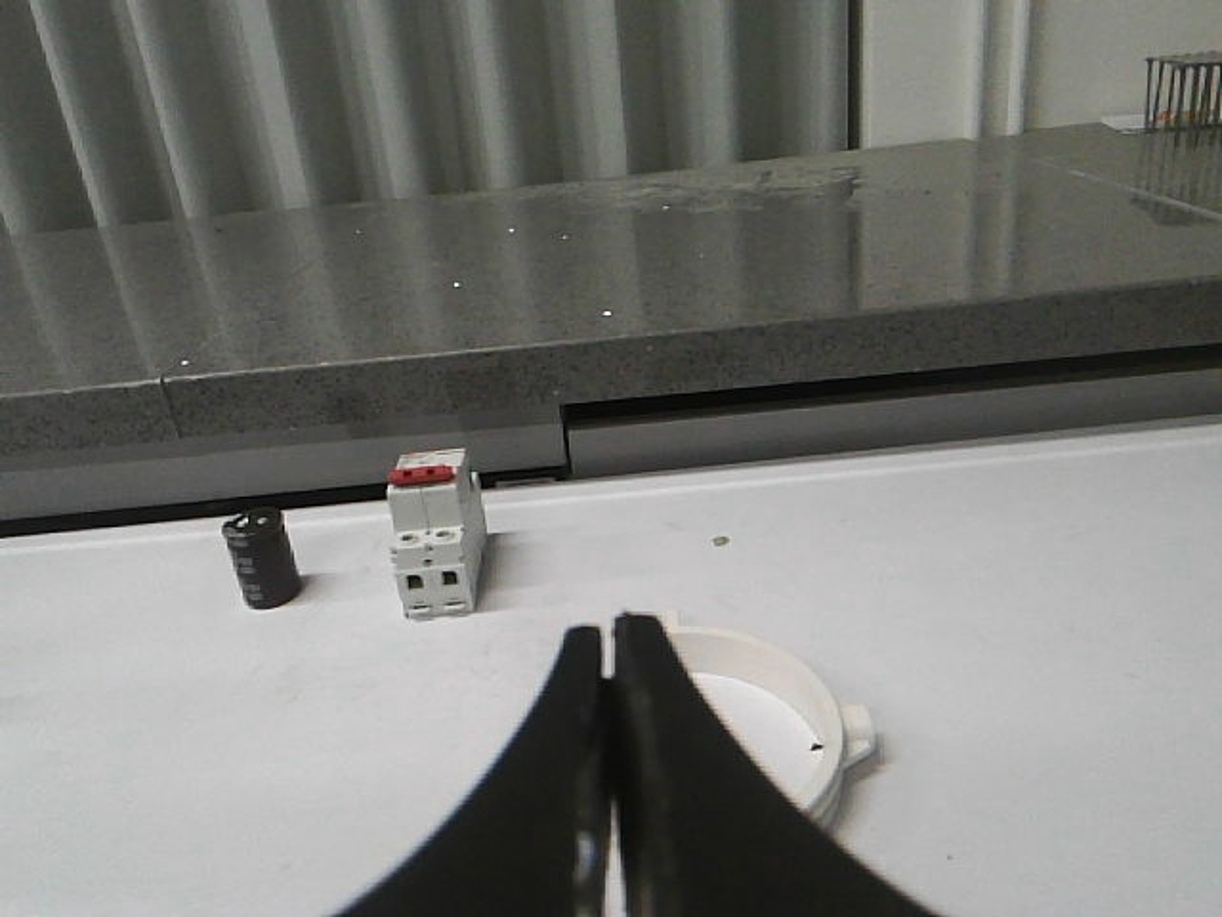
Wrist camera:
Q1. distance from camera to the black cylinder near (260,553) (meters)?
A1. around 0.487 m

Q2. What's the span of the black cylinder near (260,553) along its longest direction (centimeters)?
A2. around 5.2 cm

